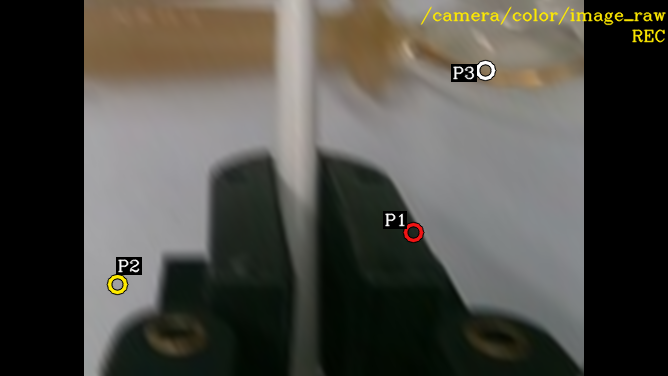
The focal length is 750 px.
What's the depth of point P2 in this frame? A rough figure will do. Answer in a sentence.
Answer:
I'd say 155 millimetres.
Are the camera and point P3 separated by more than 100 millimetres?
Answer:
Yes.
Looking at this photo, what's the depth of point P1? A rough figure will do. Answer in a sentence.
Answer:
Point P1 sits about 82 millimetres away.
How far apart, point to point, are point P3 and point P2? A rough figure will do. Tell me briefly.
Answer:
~92 millimetres
